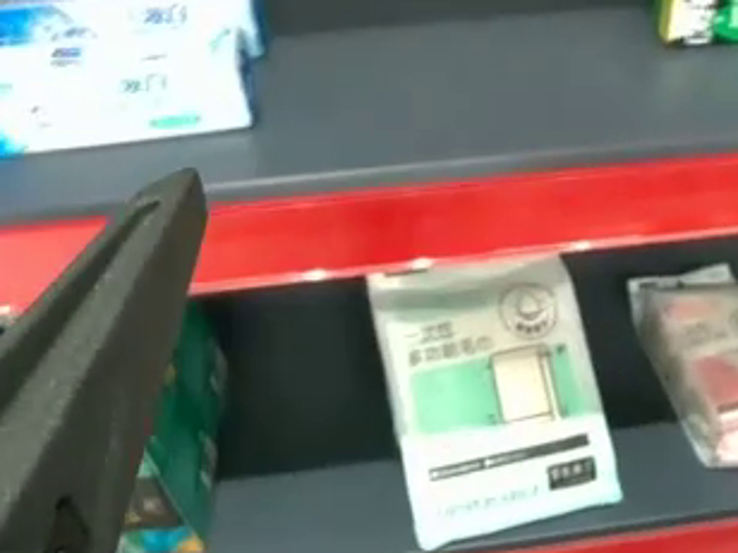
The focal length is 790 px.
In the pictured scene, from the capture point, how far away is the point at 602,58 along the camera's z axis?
1.333 ft

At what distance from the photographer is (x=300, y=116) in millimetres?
392

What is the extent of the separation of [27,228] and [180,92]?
0.302 feet

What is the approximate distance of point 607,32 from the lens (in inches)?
16.73

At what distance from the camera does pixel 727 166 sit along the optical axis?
341 mm

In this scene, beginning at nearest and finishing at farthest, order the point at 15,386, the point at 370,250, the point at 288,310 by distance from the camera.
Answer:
the point at 15,386, the point at 370,250, the point at 288,310

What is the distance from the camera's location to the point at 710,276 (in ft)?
2.610

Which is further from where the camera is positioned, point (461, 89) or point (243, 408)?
point (243, 408)

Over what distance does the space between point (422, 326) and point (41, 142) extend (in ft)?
1.166

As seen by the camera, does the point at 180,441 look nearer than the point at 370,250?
No

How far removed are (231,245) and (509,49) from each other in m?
0.189

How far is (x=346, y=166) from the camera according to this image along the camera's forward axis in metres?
0.356

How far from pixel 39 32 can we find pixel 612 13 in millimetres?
318

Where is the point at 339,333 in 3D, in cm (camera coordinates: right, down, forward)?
(-2.9, 6.0, 84.7)

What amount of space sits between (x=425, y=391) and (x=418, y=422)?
0.026 meters

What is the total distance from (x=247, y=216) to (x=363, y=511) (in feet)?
1.452

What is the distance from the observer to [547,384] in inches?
26.17

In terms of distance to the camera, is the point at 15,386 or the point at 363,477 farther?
the point at 363,477

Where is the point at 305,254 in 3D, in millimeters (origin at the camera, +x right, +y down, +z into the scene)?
(-27, -10, 357)

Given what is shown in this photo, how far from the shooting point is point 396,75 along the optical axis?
16.24 inches

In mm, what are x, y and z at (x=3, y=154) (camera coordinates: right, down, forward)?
(-177, -60, 399)

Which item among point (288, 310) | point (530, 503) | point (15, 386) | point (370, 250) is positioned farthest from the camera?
point (288, 310)

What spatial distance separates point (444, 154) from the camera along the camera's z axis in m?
0.355
